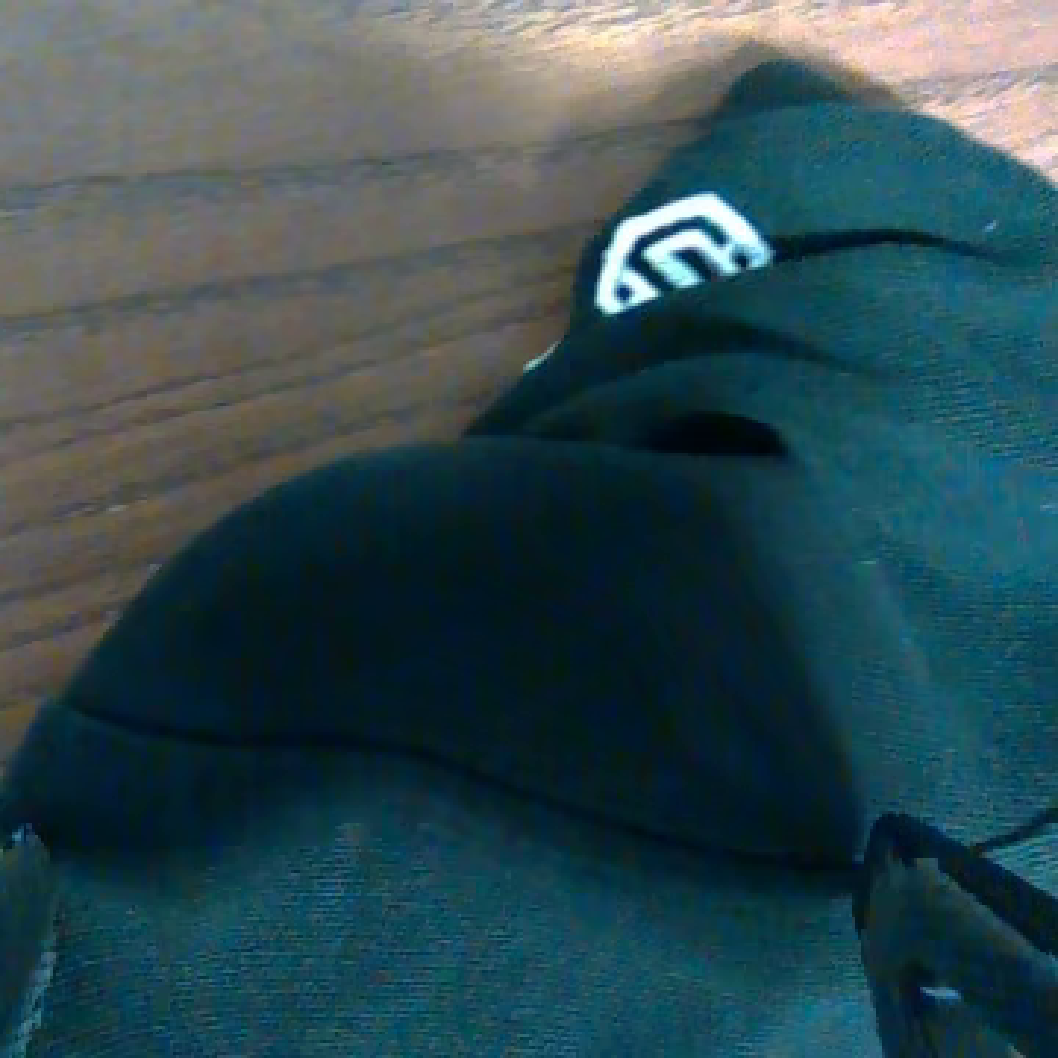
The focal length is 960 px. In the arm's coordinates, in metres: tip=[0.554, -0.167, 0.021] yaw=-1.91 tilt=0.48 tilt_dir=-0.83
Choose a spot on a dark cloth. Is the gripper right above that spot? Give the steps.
Dark cloth: pixel (836, 568)
Where the gripper would land: (391, 809)
Error right in the image ~ 0.056 m
Error up in the image ~ 0.028 m
Image right, in the arm's axes = (cos(yaw), sin(yaw)) = (cos(-1.91), sin(-1.91)) = (-0.333, -0.943)
Image up, in the arm's axes = (-sin(yaw), cos(yaw)) = (0.943, -0.333)
Move = error right * image right + error up * image up = 0.056 * (-0.333, -0.943) + 0.028 * (0.943, -0.333) = (0.008, -0.062) m
Target = tip + move = (0.554, -0.167) + (0.008, -0.062) = (0.562, -0.229) m
Distance to move = sqrt(0.008**2 + (-0.062)**2) = 0.063 m
Lined up (within 0.02 m)? 0.063 >= 0.02, so no
